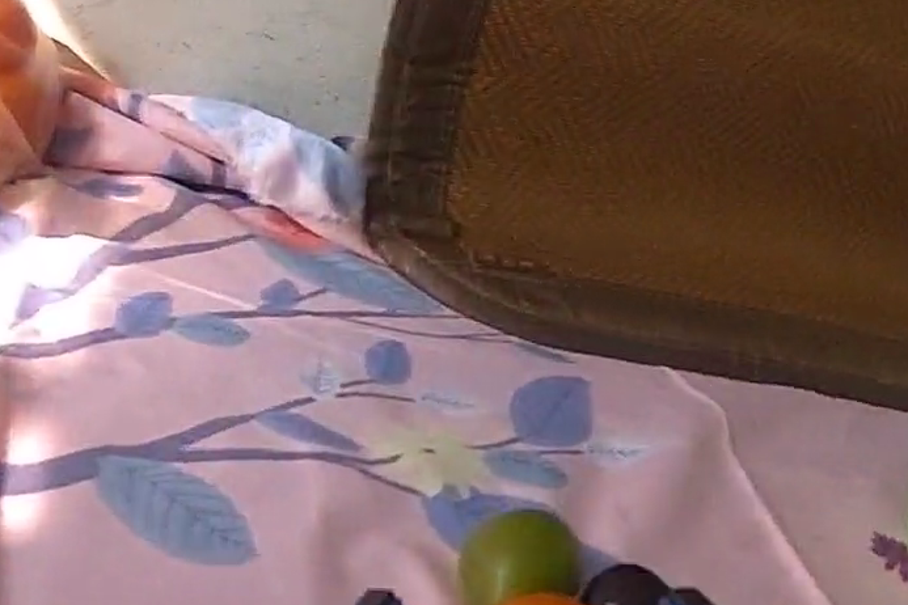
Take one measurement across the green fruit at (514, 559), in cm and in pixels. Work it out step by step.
Physical size ≈ 2.9 cm
Edges: (459, 576), (577, 541)
Size in the image = √((577 − 459)² + (576 − 541)²) = 123 px
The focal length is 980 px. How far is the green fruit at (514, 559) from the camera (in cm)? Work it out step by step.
Distance = focal length × physical size / size in the image = 980 × 2.9 / 123 = 23.1 cm
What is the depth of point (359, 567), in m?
0.227
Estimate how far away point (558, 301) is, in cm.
38.0
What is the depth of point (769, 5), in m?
0.398
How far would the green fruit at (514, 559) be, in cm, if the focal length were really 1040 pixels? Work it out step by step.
Distance = focal length × physical size / size in the image = 1040 × 2.9 / 123 = 24.5 cm
